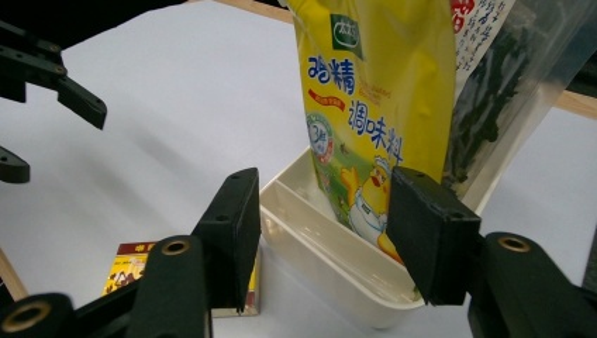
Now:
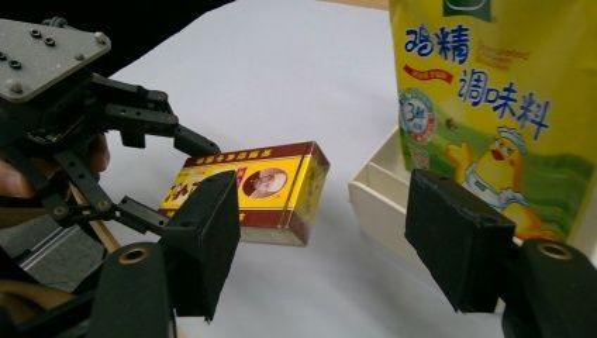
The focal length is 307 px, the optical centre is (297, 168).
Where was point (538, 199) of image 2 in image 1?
hidden
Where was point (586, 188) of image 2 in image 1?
hidden
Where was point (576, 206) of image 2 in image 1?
hidden
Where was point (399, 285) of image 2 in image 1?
[297, 300]
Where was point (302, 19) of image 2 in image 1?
[244, 31]
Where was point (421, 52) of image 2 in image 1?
[321, 79]
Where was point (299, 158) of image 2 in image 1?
moved
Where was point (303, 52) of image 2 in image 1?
[240, 64]
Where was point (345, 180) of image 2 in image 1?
hidden
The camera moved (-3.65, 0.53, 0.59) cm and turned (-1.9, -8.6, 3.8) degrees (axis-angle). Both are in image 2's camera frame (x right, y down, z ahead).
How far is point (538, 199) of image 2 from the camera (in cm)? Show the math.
In image 1: hidden, so can't triangulate
Depth ≈ 15.3 cm
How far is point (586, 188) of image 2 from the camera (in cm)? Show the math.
In image 1: hidden, so can't triangulate
Depth ≈ 13.0 cm
